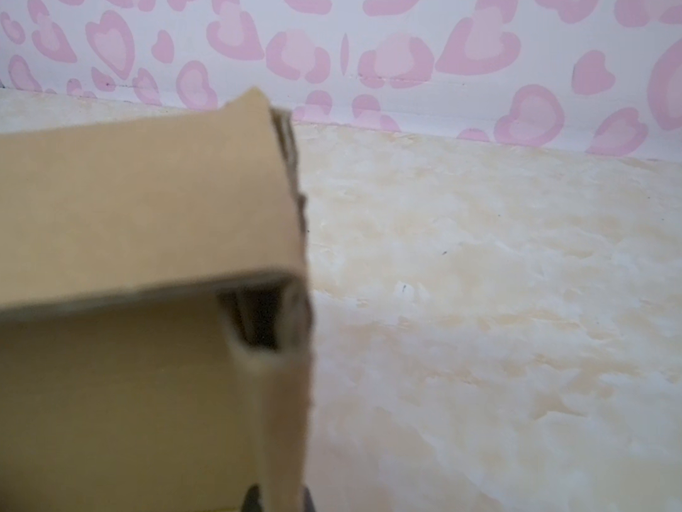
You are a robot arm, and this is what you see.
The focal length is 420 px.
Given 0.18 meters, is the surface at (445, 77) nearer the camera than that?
no

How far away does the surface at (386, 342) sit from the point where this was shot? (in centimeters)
~26.1 centimeters

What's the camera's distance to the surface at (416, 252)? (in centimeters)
~32.3 centimeters

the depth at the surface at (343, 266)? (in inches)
~12.1 inches

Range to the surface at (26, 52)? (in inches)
~21.4 inches

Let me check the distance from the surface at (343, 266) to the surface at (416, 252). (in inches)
~2.2 inches

